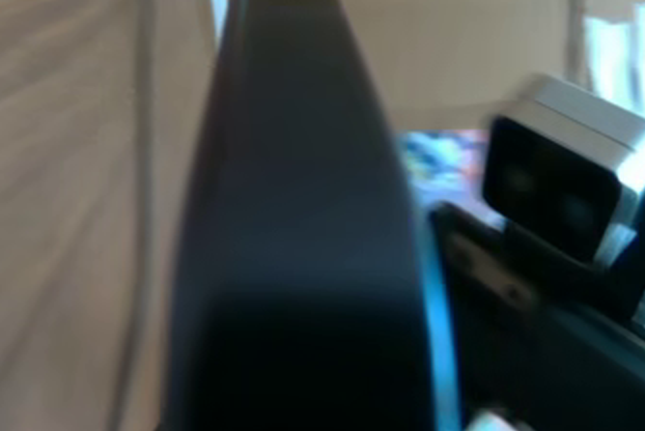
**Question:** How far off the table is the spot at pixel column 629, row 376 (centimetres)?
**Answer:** 24.0 centimeters.

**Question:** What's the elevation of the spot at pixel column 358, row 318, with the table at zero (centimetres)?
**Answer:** 17.8 centimeters.

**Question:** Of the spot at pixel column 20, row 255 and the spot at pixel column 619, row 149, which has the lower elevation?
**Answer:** The spot at pixel column 20, row 255.

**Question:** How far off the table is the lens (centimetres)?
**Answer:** 18.2 centimeters.

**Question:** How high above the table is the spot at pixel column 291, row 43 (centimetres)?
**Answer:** 16.9 centimeters.

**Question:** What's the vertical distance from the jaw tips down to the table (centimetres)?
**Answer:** 16.1 centimeters.

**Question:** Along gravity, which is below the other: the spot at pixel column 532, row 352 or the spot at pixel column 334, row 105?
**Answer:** The spot at pixel column 334, row 105.

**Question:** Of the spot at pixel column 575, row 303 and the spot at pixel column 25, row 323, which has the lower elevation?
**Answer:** The spot at pixel column 25, row 323.

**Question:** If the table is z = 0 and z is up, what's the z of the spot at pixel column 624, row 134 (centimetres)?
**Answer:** 23.8 centimeters.

